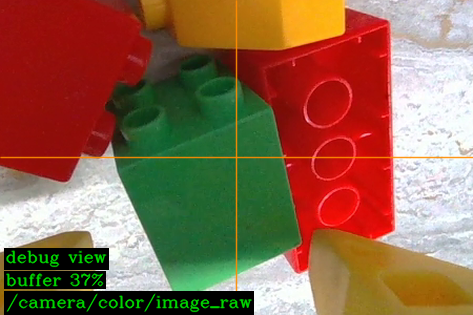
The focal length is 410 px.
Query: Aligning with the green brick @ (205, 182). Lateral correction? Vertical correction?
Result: 0.1 centimetres right and 2.2 centimetres up in the gripper's own frame.
